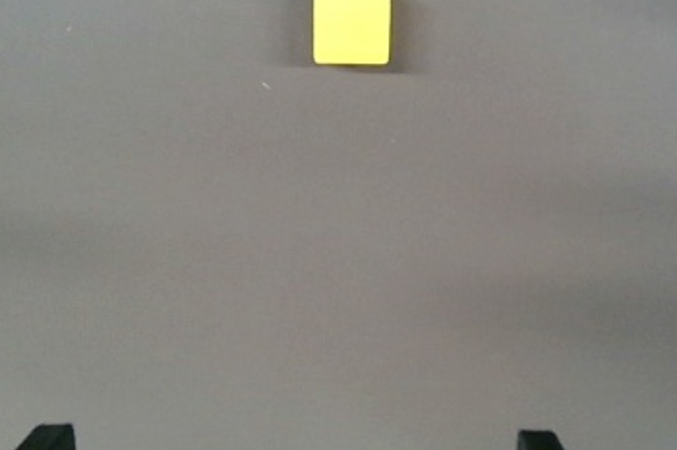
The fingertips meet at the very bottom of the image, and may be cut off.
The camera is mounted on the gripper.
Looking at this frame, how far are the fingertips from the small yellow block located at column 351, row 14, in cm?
It measures 36 centimetres.

